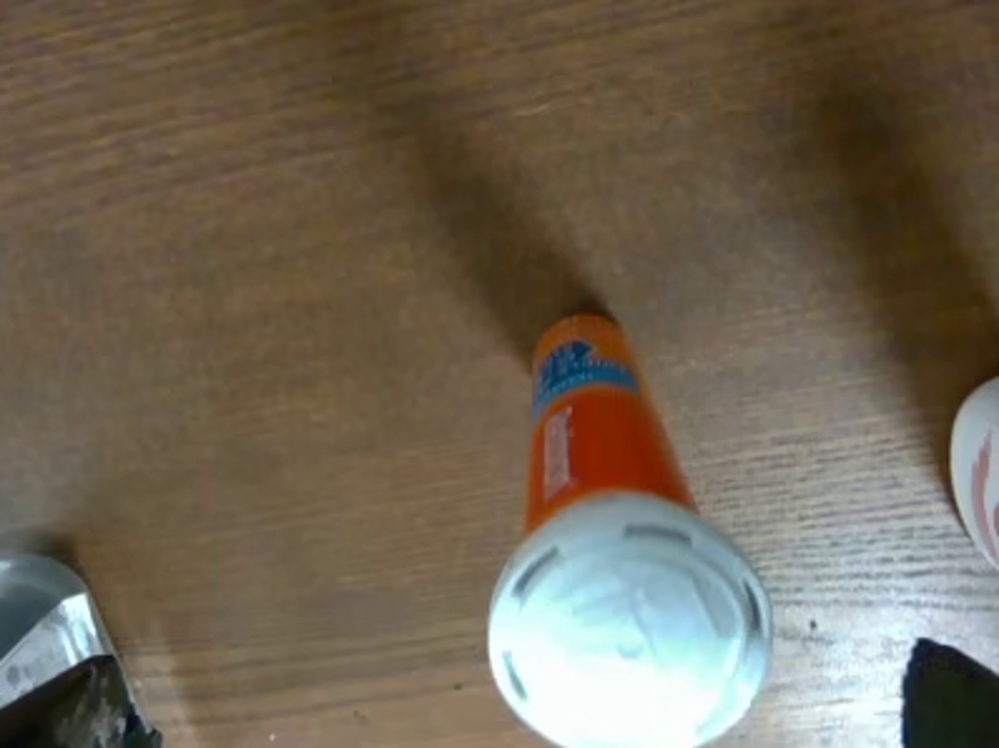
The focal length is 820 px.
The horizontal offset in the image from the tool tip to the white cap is 1.7 centimeters to the right.
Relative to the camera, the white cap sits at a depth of 9.4 centimeters.
